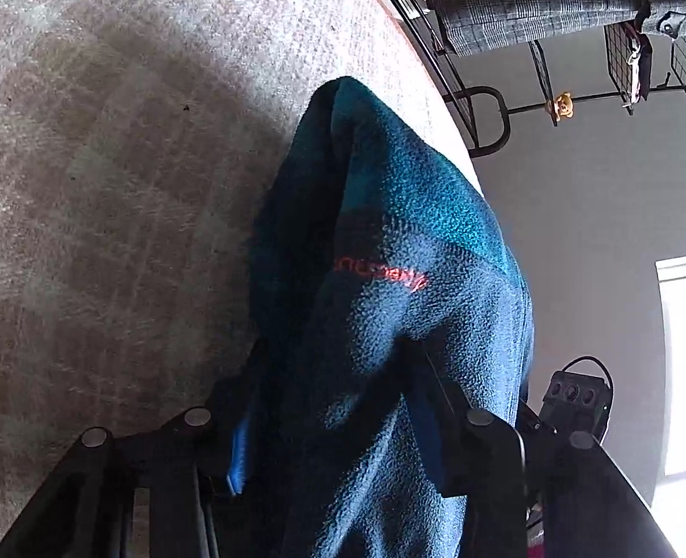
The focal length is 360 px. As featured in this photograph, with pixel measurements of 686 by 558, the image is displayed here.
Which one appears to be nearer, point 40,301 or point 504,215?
point 40,301

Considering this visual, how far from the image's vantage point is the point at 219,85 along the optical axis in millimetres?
121

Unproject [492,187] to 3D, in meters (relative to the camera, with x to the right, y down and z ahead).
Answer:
(0.647, -0.388, 1.392)

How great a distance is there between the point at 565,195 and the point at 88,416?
1534mm

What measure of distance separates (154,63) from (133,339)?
96 millimetres

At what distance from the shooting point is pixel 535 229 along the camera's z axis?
1.25 meters

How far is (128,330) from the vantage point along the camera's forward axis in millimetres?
90

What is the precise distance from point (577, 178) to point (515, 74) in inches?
20.18

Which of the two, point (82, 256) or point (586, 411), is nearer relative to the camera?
point (82, 256)

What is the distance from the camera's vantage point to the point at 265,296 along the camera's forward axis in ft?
0.40

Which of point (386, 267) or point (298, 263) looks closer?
point (386, 267)

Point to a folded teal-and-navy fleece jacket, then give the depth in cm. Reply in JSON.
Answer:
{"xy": [391, 253], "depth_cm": 10.0}

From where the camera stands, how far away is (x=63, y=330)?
0.07 metres

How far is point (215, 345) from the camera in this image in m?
0.12

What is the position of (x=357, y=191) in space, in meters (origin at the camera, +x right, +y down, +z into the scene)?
(0.005, -0.028, 0.112)

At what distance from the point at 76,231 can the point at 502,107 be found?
4.313 ft

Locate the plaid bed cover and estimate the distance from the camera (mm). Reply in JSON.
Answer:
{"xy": [46, 184], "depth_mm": 70}

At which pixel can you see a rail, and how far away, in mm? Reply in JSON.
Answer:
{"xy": [588, 98], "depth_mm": 881}

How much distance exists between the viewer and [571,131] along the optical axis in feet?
4.01

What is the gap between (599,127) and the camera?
1.15 metres
